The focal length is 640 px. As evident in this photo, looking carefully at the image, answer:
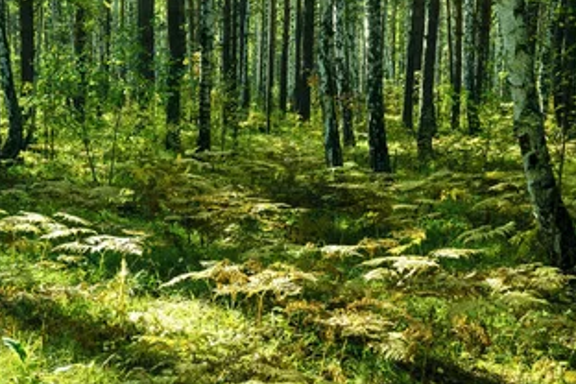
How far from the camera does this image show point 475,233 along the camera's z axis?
656cm

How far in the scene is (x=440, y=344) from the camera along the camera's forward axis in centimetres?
518

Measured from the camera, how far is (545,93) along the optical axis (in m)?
15.4

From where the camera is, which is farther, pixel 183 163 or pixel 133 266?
pixel 183 163

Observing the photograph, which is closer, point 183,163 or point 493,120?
point 183,163

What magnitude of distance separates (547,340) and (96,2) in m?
11.9

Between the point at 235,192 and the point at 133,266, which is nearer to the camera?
the point at 133,266

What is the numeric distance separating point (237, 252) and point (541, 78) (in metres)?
12.7

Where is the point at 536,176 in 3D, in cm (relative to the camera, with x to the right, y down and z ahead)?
(235, -13, 667)

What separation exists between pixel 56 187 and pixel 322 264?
13.9 ft

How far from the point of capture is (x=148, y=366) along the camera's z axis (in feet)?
14.1

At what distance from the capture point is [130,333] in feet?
15.8

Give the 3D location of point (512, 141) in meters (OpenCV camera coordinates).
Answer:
(4.96, -1.09, 15.61)

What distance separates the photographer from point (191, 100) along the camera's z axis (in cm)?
1871

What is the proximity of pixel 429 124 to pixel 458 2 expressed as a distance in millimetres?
6232

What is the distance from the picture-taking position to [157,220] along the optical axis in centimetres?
849

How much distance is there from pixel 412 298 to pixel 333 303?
42.5 inches

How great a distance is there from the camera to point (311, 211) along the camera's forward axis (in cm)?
907

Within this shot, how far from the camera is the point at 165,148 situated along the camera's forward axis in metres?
14.7

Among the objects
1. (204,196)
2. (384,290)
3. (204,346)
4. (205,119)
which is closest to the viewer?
(204,346)

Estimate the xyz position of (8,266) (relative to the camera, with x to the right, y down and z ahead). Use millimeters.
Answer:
(-2881, 759, 6277)

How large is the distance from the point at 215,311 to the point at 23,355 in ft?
7.32

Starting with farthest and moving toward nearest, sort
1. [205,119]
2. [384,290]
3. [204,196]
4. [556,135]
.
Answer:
[205,119] → [556,135] → [204,196] → [384,290]
